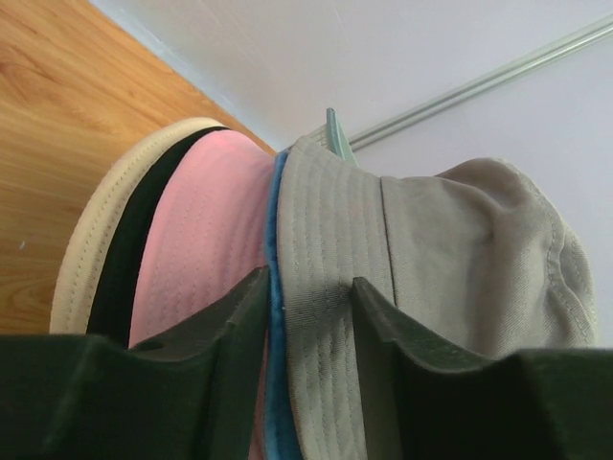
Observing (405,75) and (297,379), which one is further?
(405,75)

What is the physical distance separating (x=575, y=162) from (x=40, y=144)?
35.98 inches

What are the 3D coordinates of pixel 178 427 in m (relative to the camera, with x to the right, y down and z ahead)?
(-0.020, 0.028, 0.054)

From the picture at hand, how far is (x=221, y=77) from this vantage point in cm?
60.7

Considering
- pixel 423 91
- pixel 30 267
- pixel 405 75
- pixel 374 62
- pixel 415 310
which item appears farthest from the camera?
pixel 423 91

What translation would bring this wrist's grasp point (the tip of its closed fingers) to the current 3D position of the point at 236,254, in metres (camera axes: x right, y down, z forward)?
(-0.030, -0.010, 0.001)

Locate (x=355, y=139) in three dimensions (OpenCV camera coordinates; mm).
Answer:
(109, -236, 939)

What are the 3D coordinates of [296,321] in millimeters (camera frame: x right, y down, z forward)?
(-6, 30, 129)

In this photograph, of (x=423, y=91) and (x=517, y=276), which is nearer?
(x=517, y=276)

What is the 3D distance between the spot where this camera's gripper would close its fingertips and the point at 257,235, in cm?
2.8

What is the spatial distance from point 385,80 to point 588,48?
1.501ft

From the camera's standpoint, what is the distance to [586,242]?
0.75 meters

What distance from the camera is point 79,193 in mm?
293

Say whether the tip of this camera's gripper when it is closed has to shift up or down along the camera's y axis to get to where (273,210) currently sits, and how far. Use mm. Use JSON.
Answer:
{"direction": "up", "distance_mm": 28}

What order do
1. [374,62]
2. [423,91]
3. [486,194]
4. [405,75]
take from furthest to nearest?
[423,91]
[405,75]
[374,62]
[486,194]

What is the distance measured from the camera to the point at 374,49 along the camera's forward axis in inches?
26.06

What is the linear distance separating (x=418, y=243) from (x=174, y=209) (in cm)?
10.2

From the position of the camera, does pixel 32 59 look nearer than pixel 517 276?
No

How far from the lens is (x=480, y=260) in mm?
158

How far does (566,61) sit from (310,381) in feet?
3.22

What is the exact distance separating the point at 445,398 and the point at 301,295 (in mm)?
88

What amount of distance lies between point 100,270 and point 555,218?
0.18m

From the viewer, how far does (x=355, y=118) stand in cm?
86.6

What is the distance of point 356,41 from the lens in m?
0.63

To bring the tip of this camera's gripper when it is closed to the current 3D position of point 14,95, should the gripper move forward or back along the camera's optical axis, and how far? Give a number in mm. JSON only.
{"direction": "forward", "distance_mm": 123}

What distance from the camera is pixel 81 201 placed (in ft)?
0.96

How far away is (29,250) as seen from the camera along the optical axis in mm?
238
